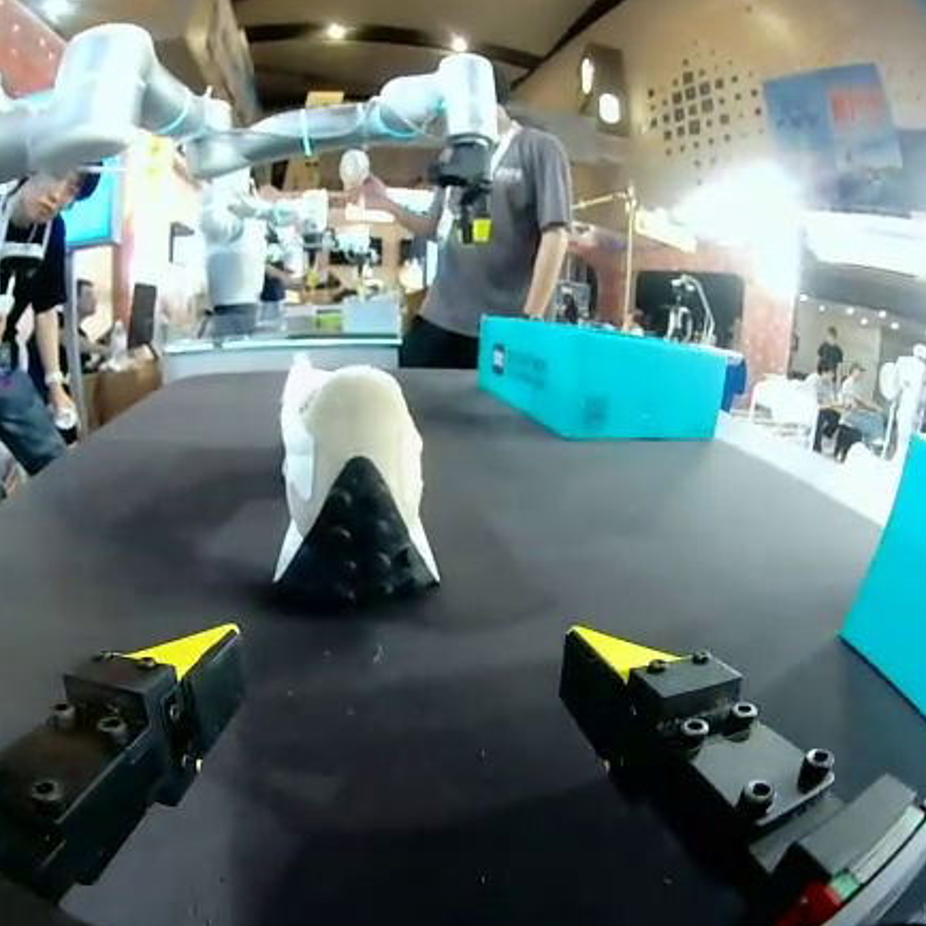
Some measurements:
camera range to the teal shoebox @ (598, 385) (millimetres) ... 528
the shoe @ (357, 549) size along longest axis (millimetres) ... 121
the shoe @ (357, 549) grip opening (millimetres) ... 71
